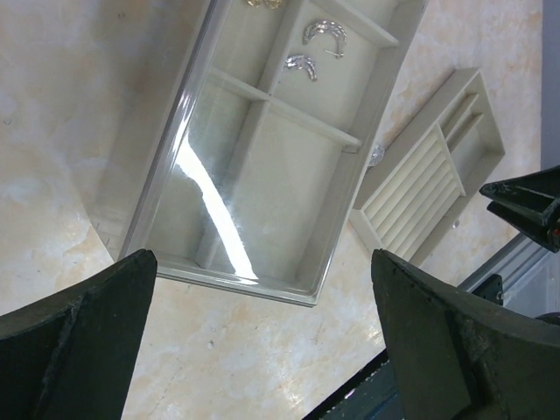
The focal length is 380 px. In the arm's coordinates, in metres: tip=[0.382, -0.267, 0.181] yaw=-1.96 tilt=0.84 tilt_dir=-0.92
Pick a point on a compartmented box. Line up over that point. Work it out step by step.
Compartmented box: pixel (444, 155)
Spot straight below the gripper: (194, 223)
Error right in the image ≈ 0.355 m
Error up in the image ≈ 0.033 m
Image right, in the arm's axes = (cos(yaw), sin(yaw)) = (cos(-1.96), sin(-1.96)) = (-0.379, -0.925)
Image up, in the arm's axes = (-sin(yaw), cos(yaw)) = (0.925, -0.379)
Move = error right × image right + error up × image up = 0.355 × (-0.379, -0.925) + 0.033 × (0.925, -0.379) = (-0.104, -0.341) m
Target = tip + move = (0.382, -0.267) + (-0.104, -0.341) = (0.278, -0.608) m
Distance to move = √((-0.104)² + (-0.341)²) = 0.357 m
Lined up already (within 0.02 m)? 0.357 ≥ 0.02, so no
